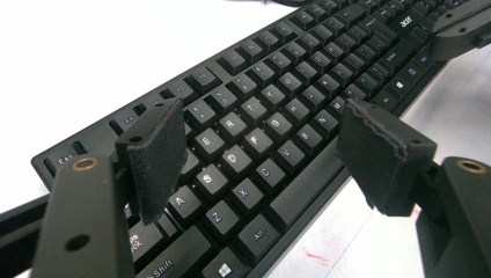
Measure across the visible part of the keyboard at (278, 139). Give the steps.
Actual span ≈ 13.2 cm
Endpoints: (227, 47), (318, 210)
Span in pixels = √((318 - 227)² + (210 - 47)²) = 187 px
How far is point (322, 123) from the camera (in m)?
0.168
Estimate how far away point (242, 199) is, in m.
0.137
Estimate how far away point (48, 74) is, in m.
0.179
